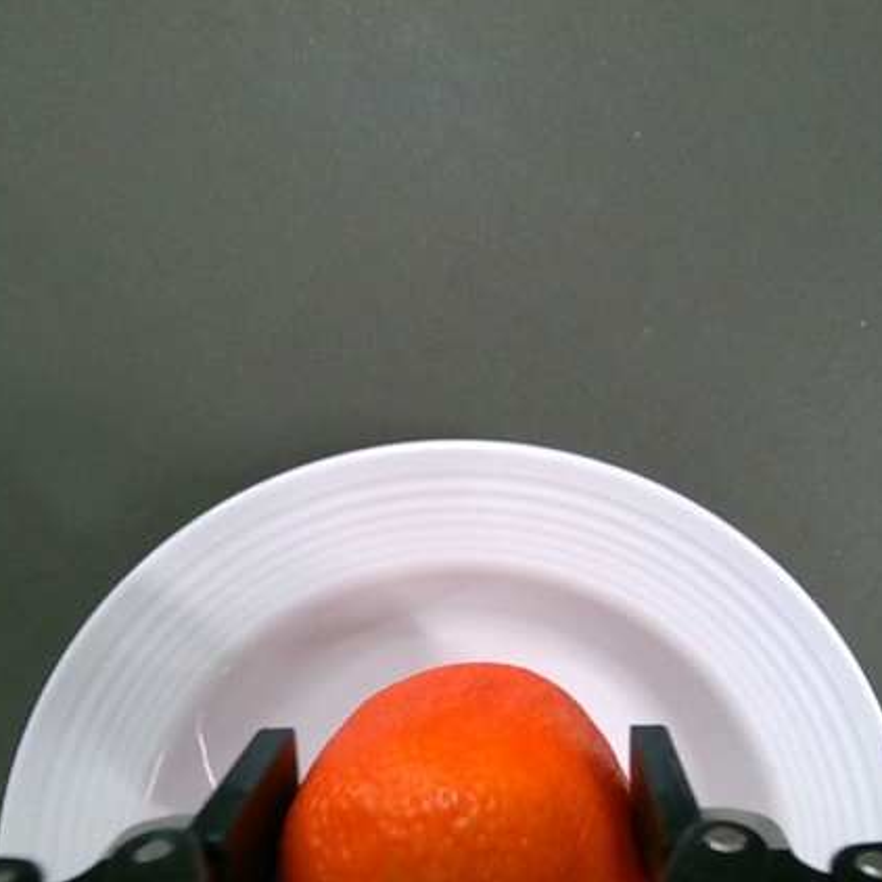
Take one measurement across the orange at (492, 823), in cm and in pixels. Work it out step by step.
Actual size ≈ 5.7 cm
Edges: (287, 823), (630, 823)
Apparent size = 630 - 287 = 343 px
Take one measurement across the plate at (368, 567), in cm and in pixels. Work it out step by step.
Actual size ≈ 18.4 cm
Edges: (60, 664), (847, 649)
Apparent size = √((847 - 60)² + (664 - 649)²) = 787 px
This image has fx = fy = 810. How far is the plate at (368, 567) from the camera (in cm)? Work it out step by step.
Depth = focal length × actual size / apparent size = 810 × 18.4 / 787 = 18.9 cm
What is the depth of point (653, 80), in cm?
21.6
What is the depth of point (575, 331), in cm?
21.8
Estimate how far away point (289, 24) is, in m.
0.215
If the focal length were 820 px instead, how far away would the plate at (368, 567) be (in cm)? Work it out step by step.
Depth = focal length × actual size / apparent size = 820 × 18.4 / 787 = 19.2 cm
